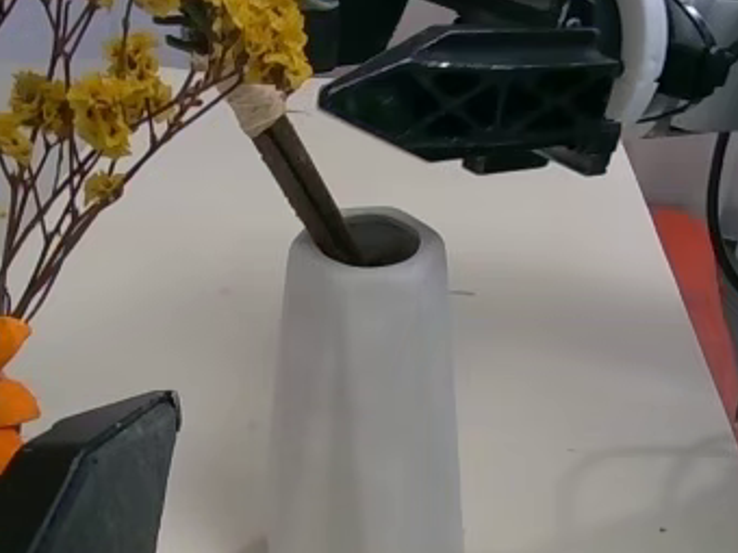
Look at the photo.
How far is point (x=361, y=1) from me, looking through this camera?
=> About 25.8 cm from the camera.
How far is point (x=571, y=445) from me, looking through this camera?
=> About 38.2 cm from the camera.
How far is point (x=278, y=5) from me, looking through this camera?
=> About 18.2 cm from the camera.
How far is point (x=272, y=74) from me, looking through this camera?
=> About 18.5 cm from the camera.
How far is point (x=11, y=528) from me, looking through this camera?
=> About 6.7 cm from the camera.
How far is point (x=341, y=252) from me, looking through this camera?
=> About 23.4 cm from the camera.
